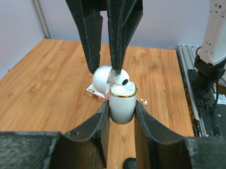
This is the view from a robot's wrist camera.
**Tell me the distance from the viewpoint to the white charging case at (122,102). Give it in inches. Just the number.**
4.6

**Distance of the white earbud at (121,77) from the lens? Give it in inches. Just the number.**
5.0

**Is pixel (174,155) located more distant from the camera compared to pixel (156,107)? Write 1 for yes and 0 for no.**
0

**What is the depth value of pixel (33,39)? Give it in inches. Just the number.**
31.3

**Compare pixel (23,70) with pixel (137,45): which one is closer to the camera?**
pixel (23,70)

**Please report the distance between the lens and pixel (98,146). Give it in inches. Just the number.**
2.7

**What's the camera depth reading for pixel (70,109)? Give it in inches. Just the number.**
20.0

